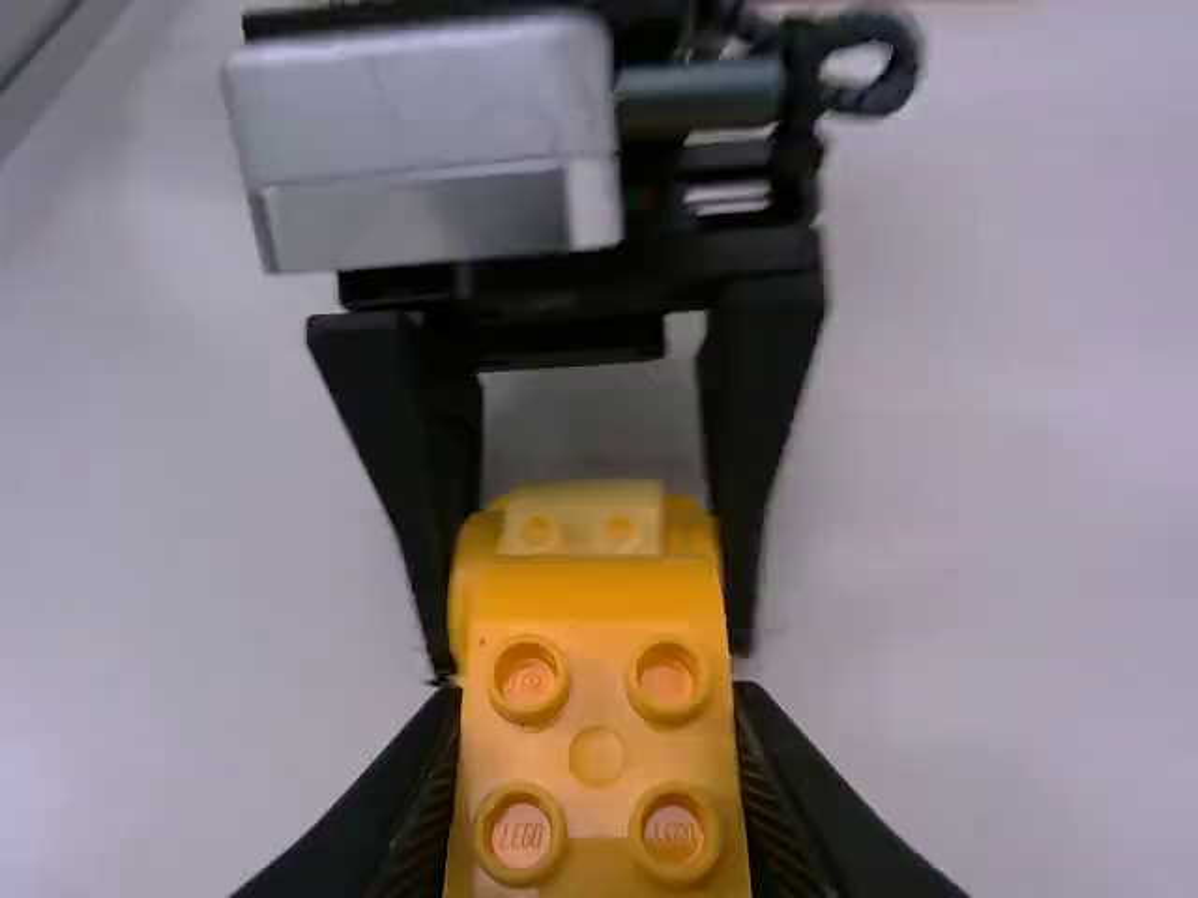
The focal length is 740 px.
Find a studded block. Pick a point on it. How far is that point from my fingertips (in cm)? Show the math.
Where the fingertips would meet: at (606, 726), depth ~ 9.5 cm
Studded block: at (596, 711), depth ~ 8.5 cm
Ahead = object depth - fingertip depth = 8.5 - 9.5 = -1.0 cm
Right of the fingertips ~ -0.1 cm
Down from the fingertips ~ -0.6 cm
Total distance = sqrt(ahead**2 + right**2 + down**2) = sqrt((-1.0)**2 + (-0.1)**2 + (-0.6)**2) = 1.2 cm
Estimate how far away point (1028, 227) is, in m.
0.256
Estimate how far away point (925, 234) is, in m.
0.256
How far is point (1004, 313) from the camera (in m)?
0.233
